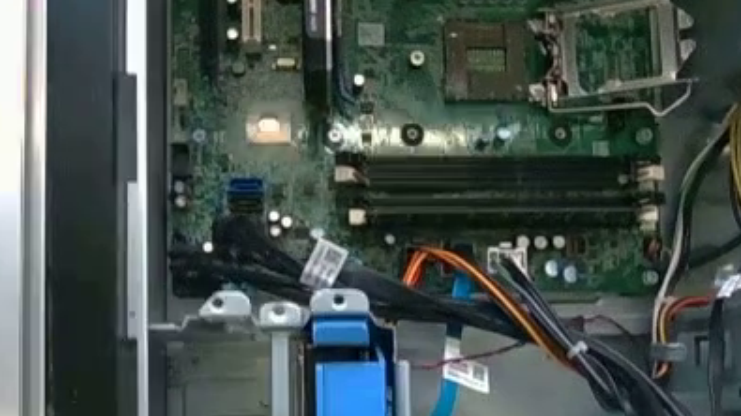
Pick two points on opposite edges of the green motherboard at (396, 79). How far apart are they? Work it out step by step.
True span ≈ 23.3 cm
Opposite edges: (173, 79), (642, 79)
Apparent span = 642 − 173 = 469 px
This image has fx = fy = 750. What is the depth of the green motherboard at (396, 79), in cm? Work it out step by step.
Depth = focal length × true span ÷ apparent span = 750 × 23.3 ÷ 469 = 37.3 cm
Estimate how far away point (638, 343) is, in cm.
37.4
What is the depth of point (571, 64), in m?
0.368
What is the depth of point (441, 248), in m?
0.339
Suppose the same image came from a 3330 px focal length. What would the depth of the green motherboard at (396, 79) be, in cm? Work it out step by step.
Depth = focal length × true span ÷ apparent span = 3330 × 23.3 ÷ 469 = 165.4 cm
